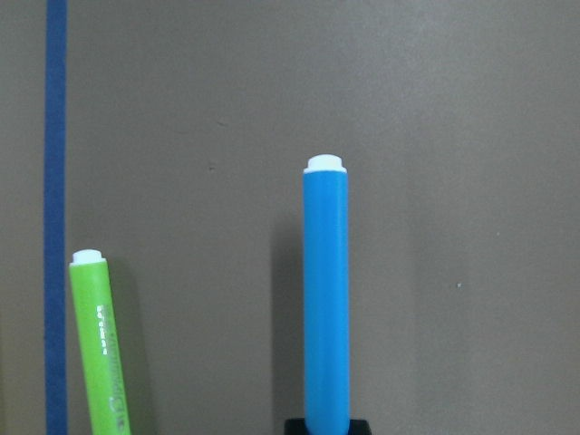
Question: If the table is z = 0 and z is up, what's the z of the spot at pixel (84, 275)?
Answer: Roughly 1.5 cm

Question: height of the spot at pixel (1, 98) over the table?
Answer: Roughly 0.0 cm

